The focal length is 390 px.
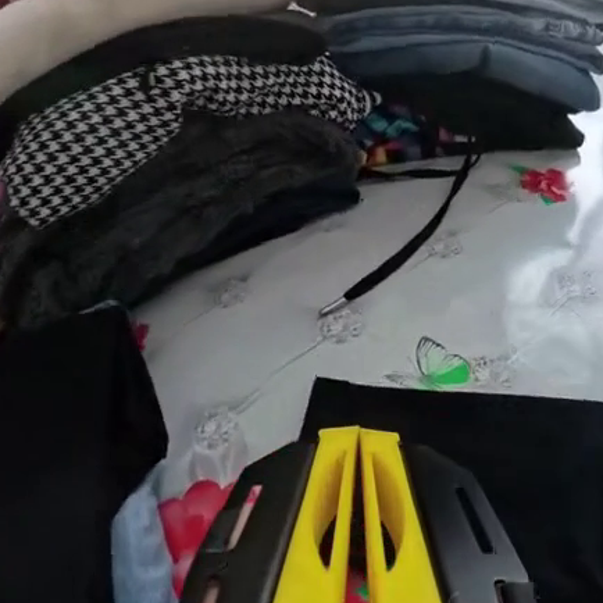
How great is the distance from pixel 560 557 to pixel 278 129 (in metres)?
0.393

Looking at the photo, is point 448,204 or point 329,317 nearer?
point 329,317

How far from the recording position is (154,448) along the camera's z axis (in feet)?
0.732

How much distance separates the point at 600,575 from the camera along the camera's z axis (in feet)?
0.402

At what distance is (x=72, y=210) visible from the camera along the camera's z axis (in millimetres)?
302

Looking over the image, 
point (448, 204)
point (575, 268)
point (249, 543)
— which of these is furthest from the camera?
point (448, 204)

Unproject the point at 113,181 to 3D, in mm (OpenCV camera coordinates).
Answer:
(-155, -107, 314)

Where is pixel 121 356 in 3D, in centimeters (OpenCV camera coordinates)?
(-13.2, 3.3, 27.3)

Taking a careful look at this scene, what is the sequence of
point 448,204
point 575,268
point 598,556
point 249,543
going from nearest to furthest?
point 249,543
point 598,556
point 575,268
point 448,204

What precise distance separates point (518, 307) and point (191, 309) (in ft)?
0.913

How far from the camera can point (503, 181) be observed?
38.8cm

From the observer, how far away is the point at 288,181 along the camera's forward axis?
1.251 ft

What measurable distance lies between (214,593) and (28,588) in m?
0.155

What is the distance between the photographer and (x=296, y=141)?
1.214 feet

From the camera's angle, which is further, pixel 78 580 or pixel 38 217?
pixel 38 217

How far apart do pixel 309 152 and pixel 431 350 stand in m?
0.228

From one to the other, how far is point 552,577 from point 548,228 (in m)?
0.297

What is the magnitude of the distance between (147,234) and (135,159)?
0.065 metres

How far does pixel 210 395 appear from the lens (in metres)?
0.284

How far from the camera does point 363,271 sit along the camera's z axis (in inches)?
13.02

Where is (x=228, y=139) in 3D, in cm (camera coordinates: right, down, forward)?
(-6.7, -14.9, 35.3)

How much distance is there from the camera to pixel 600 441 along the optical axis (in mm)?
174

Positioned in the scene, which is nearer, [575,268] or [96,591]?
[96,591]
